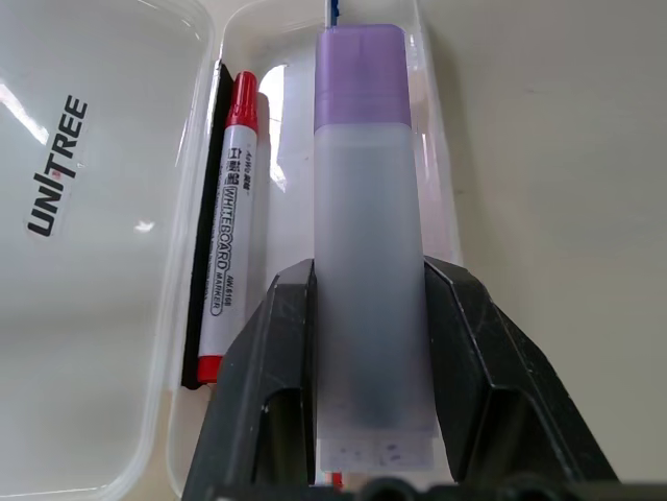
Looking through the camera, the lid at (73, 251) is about 12.9 centimeters away.
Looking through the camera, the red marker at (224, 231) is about 14.9 centimeters away.
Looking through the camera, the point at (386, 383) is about 8.2 centimeters away.
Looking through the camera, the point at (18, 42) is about 13.5 centimeters away.
